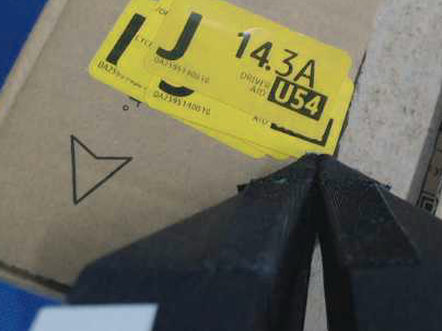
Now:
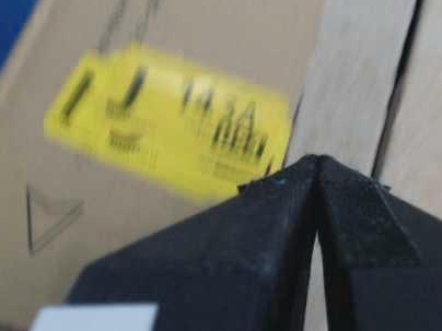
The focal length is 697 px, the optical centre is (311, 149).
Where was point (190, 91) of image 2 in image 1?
[245, 46]
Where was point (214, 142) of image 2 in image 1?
[270, 101]
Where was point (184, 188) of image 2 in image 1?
[237, 148]
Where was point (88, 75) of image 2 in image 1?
[135, 22]
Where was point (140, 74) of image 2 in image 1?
[192, 24]
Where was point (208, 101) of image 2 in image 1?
[263, 57]
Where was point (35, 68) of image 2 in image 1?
[80, 11]
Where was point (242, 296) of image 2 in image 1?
on the gripper
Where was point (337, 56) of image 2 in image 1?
[409, 5]
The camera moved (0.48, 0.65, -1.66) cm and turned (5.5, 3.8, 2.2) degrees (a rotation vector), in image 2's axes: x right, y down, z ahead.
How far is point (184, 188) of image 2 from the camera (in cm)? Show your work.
In image 1: (237, 148)
Lens distortion: small
With the camera's turn undone = (237, 148) rotated by (-5.5, -3.8, -2.2) degrees = (191, 219)
Shift in y = 219 - 188 = 31 px
Pixels from centre = 219 - 149 = 70 px
Depth = (focal length * move down - pixels from centre * move ahead) / shift = (697 * 0.65 - 70 * (-1.66)) / 31 = (453.05 - (-116.2)) / 31 = 569.25 / 31 = 18.4 cm
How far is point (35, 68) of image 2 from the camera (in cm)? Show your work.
In image 1: (80, 11)
Lens distortion: small
With the camera's turn undone = (80, 11) rotated by (-5.5, -3.8, -2.2) degrees = (27, 87)
Shift in y = 87 - 68 = 19 px
Pixels from centre = 87 - 149 = -62 px
Depth = (focal length * move down - pixels from centre * move ahead) / shift = (697 * 0.65 - (-62) * (-1.66)) / 19 = (453.05 - 102.92) / 19 = 350.13 / 19 = 18.4 cm
